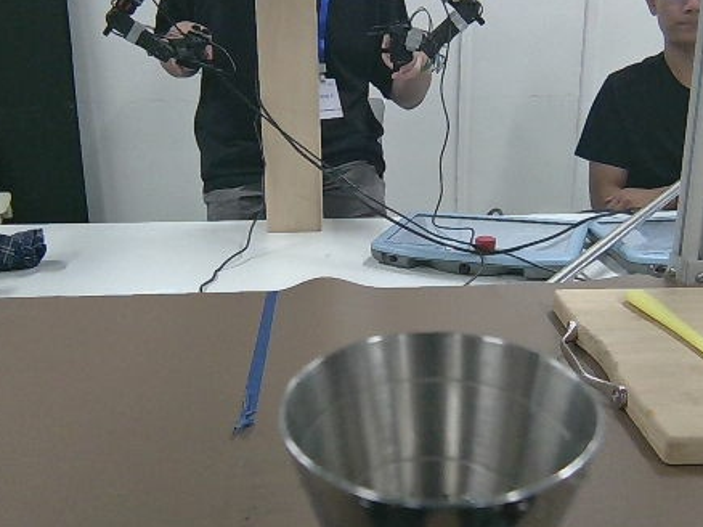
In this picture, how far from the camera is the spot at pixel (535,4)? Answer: 2.45 metres
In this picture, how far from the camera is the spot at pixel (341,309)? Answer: 0.63 metres
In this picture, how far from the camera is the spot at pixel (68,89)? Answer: 2.30 metres
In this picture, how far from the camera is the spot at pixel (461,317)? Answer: 0.61 metres
